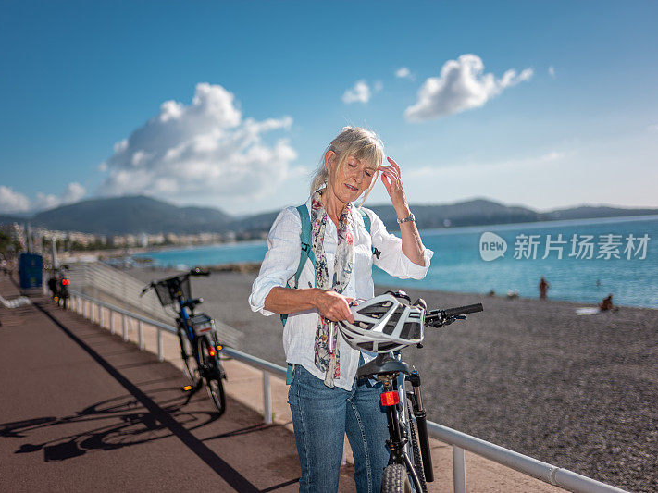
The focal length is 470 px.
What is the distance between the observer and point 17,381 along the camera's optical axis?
635cm

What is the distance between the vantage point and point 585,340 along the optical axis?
63.4 ft

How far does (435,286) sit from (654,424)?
39232mm

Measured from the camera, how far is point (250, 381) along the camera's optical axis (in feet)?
20.8

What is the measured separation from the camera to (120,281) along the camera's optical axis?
20317mm

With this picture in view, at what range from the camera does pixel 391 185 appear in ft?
6.08

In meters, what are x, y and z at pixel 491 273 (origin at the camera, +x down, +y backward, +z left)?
(3.29, -57.93, -19.94)

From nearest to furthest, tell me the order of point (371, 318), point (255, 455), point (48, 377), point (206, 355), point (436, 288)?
point (371, 318) < point (255, 455) < point (206, 355) < point (48, 377) < point (436, 288)

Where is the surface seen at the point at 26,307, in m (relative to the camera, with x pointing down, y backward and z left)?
(2.08, -15.62, 10.33)

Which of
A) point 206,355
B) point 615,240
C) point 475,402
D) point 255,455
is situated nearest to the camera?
point 615,240

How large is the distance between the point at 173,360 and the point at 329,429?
246 inches

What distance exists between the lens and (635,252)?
2.54 m

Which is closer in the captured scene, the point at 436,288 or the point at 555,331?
the point at 555,331

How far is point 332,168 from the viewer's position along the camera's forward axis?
1.75m

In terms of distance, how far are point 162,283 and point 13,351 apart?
4.76m

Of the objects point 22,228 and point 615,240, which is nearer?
point 615,240

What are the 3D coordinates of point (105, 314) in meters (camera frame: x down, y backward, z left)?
(1.92, -12.94, 6.27)

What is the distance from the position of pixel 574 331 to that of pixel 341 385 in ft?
74.1

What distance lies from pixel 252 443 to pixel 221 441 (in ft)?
0.95

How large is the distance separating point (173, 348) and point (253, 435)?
14.8 feet

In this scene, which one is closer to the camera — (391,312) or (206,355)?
(391,312)

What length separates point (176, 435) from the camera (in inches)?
174

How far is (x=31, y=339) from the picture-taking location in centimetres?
953
